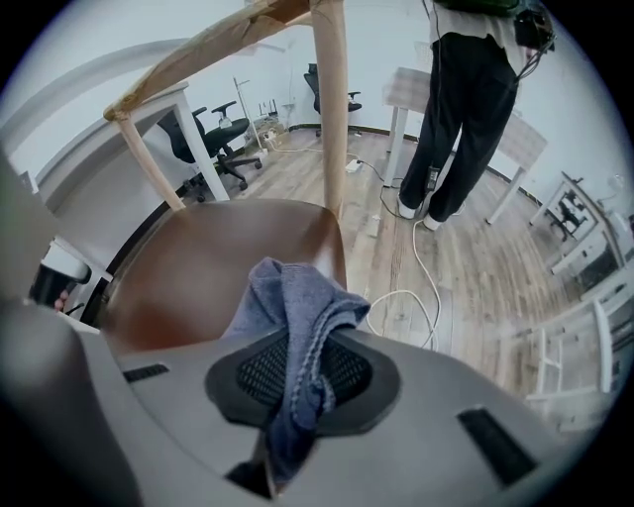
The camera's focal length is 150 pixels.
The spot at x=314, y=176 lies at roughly 109.3 cm from the camera.
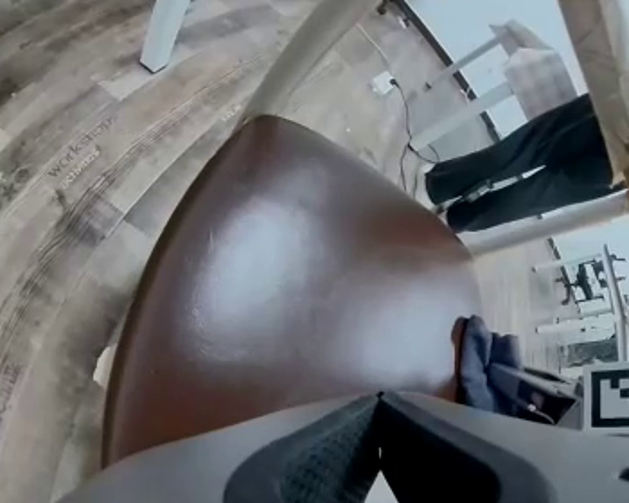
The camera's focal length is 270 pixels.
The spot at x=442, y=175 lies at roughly 98.7 cm from the camera.
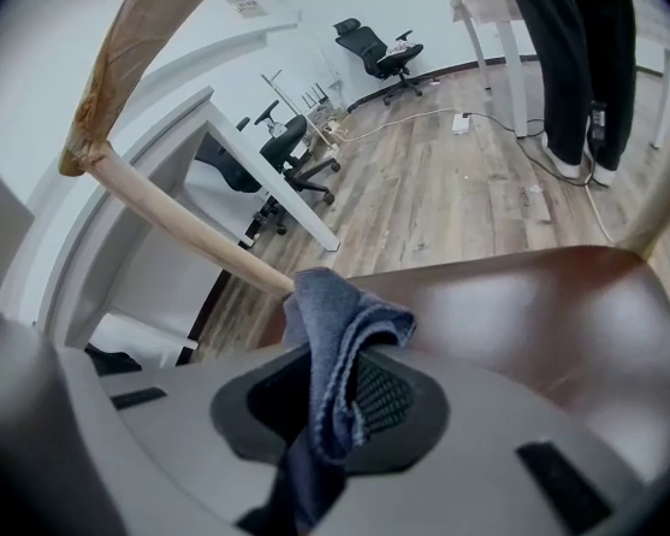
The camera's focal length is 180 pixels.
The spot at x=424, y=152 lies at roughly 81.8 cm from the camera.
